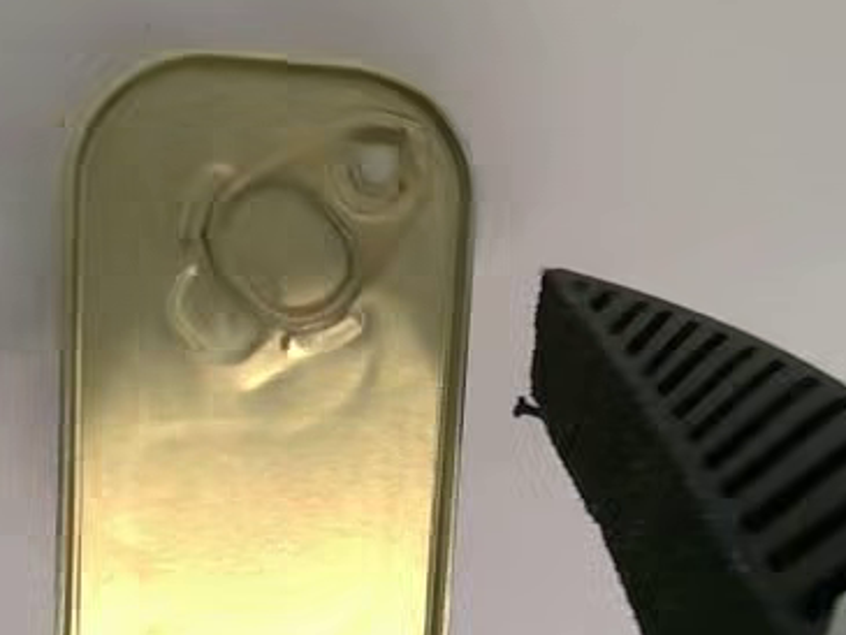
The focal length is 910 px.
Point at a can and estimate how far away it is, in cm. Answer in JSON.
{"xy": [207, 406], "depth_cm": 15.3}
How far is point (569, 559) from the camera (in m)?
0.18
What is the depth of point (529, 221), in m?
0.18
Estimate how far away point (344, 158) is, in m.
0.14
